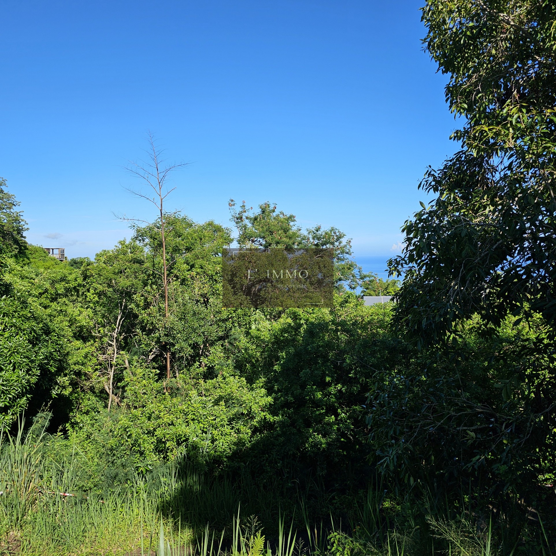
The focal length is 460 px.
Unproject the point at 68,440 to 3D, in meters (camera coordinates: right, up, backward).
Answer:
(-4.09, -3.17, -8.90)

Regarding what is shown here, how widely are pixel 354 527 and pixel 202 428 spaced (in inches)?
122

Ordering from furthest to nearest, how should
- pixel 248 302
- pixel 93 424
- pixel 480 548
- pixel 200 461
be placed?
pixel 248 302 → pixel 93 424 → pixel 200 461 → pixel 480 548

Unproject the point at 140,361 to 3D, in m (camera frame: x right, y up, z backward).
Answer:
(-3.86, -2.35, -12.76)

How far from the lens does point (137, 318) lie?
46.7 feet

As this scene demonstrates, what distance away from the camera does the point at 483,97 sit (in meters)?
4.62

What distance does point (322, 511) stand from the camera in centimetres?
653

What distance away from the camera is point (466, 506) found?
4285mm

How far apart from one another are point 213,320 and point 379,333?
538 centimetres

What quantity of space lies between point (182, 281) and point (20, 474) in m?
8.32

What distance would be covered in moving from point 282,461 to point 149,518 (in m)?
2.48

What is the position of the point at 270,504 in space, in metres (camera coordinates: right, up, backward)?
(-0.11, -3.20, -6.46)

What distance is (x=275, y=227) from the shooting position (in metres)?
20.6

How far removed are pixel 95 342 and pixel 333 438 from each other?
8.65 m

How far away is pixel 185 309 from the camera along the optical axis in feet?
37.6

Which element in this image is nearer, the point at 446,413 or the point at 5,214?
the point at 446,413

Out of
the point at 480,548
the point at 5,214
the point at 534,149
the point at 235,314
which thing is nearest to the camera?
the point at 480,548

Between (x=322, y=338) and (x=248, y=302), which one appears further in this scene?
(x=248, y=302)

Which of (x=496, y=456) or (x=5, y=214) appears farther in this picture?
(x=5, y=214)

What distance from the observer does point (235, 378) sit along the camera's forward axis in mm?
8094

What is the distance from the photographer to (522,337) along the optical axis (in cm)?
662

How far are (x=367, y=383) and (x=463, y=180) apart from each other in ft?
12.6

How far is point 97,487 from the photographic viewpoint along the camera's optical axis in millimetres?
6207
